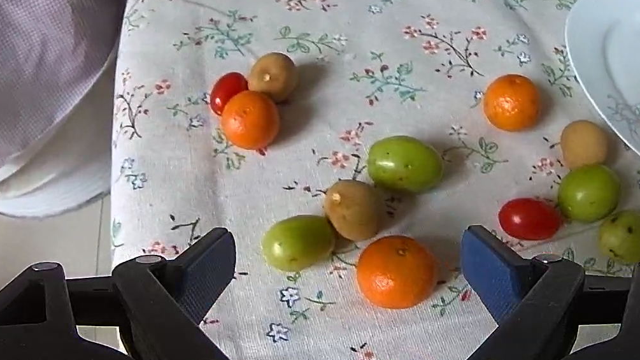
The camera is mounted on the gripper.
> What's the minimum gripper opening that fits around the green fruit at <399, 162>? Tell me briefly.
Looks like 2.5 centimeters.
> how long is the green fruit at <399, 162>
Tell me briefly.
3.6 centimeters or so.
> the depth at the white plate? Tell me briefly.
Depth: 30.3 centimeters.
